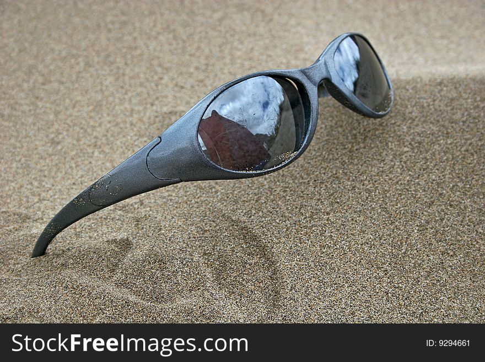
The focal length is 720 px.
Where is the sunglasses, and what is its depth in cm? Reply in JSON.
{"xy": [241, 129], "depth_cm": 31.3}
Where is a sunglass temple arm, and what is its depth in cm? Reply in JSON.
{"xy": [104, 194], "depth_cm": 30.3}
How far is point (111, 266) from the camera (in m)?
0.322
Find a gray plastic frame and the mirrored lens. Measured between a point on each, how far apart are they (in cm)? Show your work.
Gray plastic frame: pixel (189, 154), depth ≈ 29.6 cm
Mirrored lens: pixel (253, 124), depth ≈ 31.5 cm
Offset in the image plane ≈ 3.0 cm
Depth offset = 31.5 − 29.6 = 1.9 cm
Distance = √(offset in the image plane² + depth offset²) = √(3.0² + 1.9²) = 3.6 cm
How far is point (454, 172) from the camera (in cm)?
35.8
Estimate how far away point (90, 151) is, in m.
0.400
